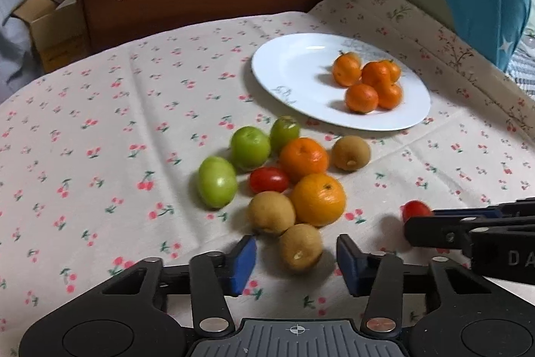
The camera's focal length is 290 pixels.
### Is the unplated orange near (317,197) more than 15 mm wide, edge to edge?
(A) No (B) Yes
(B) Yes

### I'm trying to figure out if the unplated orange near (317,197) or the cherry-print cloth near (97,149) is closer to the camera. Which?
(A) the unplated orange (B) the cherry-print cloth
(A) the unplated orange

